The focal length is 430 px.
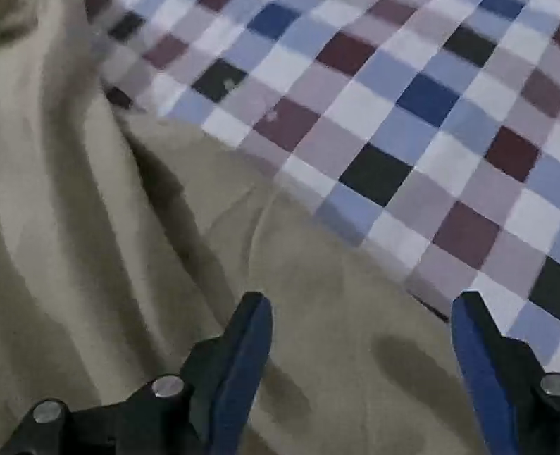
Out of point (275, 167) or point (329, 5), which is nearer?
point (275, 167)

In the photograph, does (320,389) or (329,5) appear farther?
(329,5)

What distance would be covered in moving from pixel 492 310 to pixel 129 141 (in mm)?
186

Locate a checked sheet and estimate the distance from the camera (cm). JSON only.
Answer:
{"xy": [441, 96], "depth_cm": 19.5}

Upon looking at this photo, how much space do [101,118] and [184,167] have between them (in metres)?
0.061

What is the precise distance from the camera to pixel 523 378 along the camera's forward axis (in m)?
0.075

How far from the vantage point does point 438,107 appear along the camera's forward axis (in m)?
0.193

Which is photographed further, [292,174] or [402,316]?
[292,174]

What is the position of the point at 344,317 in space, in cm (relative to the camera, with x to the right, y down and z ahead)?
(2.5, 3.6, 16.8)

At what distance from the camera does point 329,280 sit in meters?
0.173

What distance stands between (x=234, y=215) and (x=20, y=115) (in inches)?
6.17

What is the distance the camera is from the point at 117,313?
17.7 centimetres

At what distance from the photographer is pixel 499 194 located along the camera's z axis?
17.7cm

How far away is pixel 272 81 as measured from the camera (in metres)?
0.211

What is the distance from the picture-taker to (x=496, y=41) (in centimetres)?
20.2

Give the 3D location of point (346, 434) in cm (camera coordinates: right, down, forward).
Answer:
(2.3, 8.1, 15.5)

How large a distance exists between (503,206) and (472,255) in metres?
0.029

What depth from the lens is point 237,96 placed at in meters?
0.211
